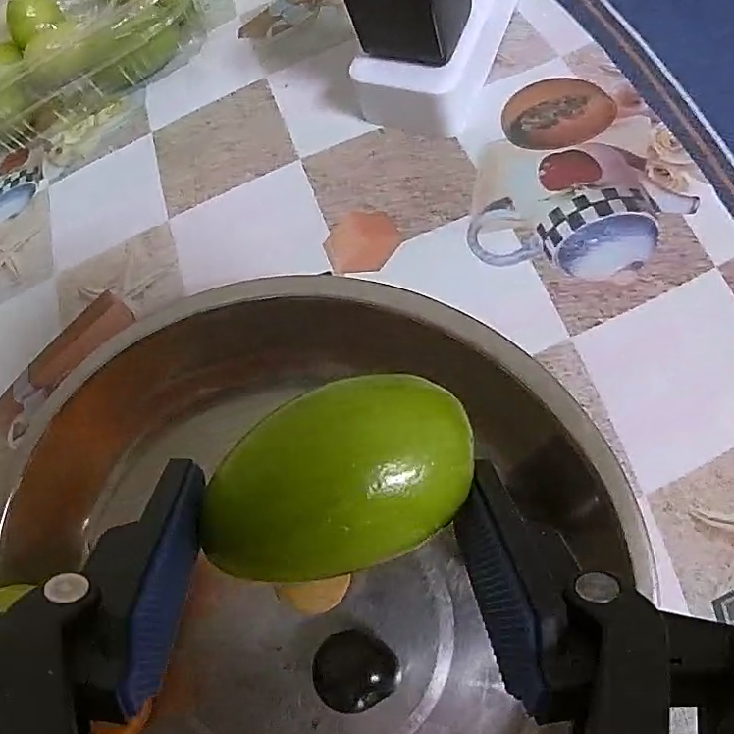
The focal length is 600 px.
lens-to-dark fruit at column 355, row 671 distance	16 centimetres
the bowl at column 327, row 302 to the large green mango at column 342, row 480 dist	11 centimetres
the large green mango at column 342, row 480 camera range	10 centimetres
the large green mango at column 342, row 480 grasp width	3 centimetres
